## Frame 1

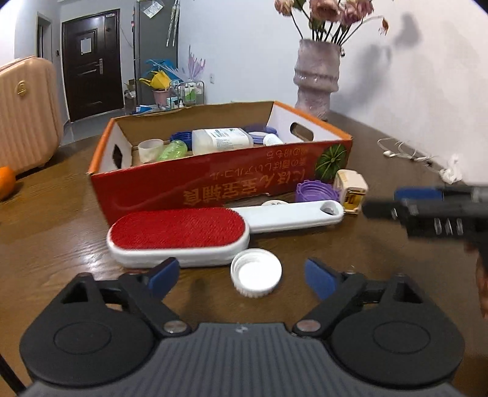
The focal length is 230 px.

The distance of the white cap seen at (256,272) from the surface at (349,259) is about 10.1 centimetres.
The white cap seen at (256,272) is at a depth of 17.4 centimetres.
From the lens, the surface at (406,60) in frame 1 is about 44.7 centimetres away.
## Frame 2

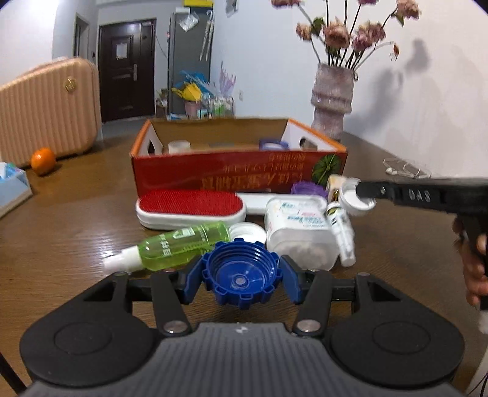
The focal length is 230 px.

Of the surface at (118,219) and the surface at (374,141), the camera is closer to the surface at (118,219).
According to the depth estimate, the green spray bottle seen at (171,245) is 19.7 centimetres from the camera.
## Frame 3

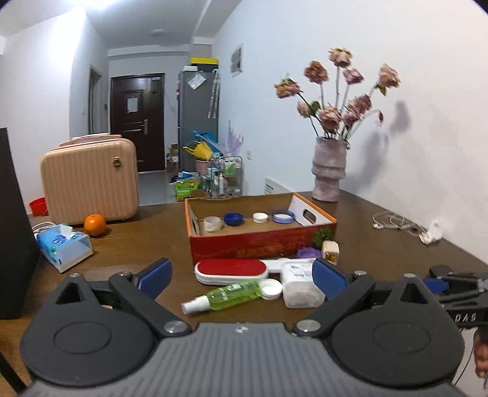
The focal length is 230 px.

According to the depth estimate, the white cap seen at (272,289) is 36.4 centimetres from the camera.
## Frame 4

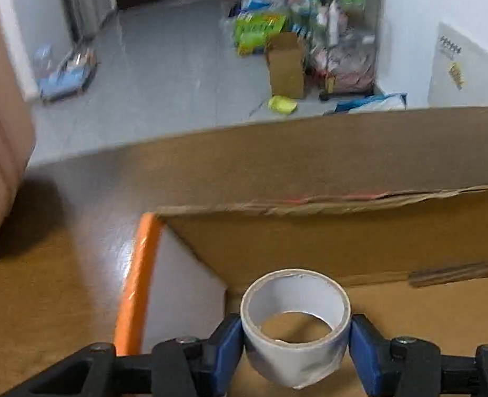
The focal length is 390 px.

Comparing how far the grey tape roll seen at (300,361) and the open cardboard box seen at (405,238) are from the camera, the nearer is the grey tape roll.
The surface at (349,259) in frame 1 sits 20.6 centimetres from the camera.
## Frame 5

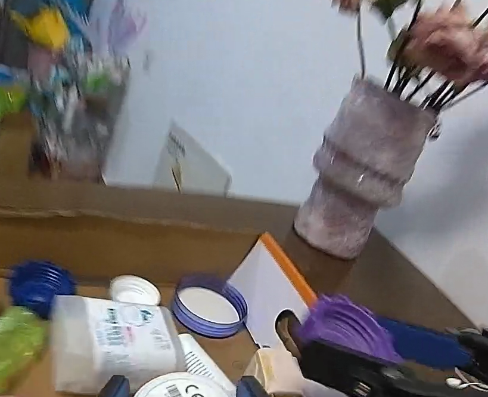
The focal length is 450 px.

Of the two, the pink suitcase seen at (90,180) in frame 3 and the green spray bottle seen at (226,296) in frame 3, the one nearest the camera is the green spray bottle.
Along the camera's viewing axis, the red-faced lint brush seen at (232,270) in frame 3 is 39.1 centimetres out.
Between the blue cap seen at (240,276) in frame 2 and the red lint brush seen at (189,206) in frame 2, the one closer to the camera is the blue cap.
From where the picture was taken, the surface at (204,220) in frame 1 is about 20.1 centimetres away.
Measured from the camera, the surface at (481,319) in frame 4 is 18.7 centimetres away.
